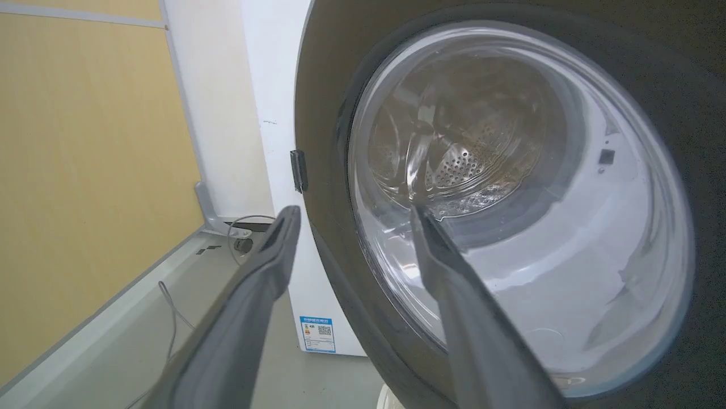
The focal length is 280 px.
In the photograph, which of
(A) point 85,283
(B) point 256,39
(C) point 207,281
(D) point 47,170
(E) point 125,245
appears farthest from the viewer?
(C) point 207,281

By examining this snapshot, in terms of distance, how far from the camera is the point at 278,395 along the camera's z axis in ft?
1.873

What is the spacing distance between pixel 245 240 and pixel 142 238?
31.6cm

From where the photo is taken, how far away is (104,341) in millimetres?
714

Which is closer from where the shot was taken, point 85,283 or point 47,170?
point 47,170

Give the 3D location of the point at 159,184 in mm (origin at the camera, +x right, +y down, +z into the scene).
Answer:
(-639, -37, 876)

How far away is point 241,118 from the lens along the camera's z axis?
37.65 inches

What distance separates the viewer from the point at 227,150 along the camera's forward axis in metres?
1.015

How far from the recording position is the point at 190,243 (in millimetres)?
1037

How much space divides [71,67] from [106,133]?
166mm

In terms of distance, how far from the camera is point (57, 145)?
1.954 feet

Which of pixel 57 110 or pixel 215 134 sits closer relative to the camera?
pixel 57 110

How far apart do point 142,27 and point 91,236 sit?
1.959ft

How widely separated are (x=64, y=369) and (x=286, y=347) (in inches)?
21.83

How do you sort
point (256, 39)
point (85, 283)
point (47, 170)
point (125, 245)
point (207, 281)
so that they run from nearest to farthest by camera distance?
1. point (256, 39)
2. point (47, 170)
3. point (85, 283)
4. point (125, 245)
5. point (207, 281)

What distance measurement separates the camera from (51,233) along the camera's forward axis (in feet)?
1.951

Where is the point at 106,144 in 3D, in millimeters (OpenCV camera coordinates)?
(-664, -138, 706)

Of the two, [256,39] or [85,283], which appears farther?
[85,283]

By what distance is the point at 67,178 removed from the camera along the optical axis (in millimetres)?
622

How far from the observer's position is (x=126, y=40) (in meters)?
0.727

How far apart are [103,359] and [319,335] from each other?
22.56 inches

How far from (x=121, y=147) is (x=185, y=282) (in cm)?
46.0

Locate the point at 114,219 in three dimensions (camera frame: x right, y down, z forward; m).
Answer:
(-0.673, 0.064, 0.742)
